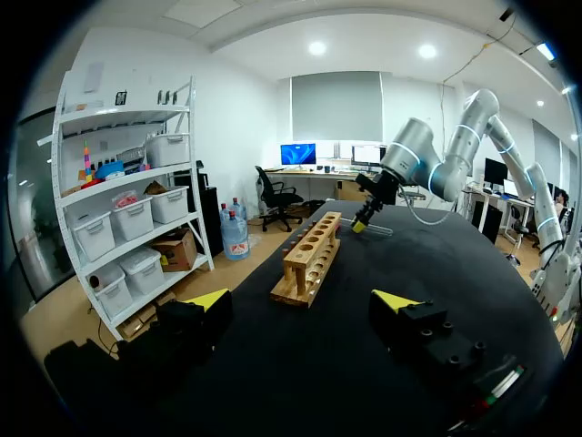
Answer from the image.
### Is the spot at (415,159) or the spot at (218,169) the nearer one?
The spot at (415,159).

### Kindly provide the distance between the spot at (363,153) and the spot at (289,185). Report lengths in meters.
Roughly 1.30 m.

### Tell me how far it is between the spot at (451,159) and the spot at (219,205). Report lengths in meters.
Roughly 2.40 m.

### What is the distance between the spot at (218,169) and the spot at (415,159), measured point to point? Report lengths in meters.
Roughly 2.22 m.

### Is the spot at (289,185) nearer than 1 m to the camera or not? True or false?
False.

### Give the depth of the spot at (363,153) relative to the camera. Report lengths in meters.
Roughly 2.60 m.

